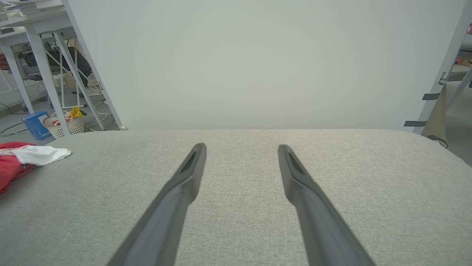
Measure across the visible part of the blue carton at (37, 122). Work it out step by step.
Physical size ≈ 21.2 cm
Edges: (33, 113), (44, 138)
Size in pixels = √((44 - 33)² + (138 - 113)²) = 27 px
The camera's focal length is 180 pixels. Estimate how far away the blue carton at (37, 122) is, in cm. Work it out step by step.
Distance = focal length · physical size / size in pixels = 180 · 21.2 / 27 = 141.3 cm
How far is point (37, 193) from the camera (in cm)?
33.0
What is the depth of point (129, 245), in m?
0.054
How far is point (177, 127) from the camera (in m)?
0.788
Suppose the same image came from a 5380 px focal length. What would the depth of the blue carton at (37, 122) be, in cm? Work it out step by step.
Distance = focal length · physical size / size in pixels = 5380 · 21.2 / 27 = 4224.3 cm
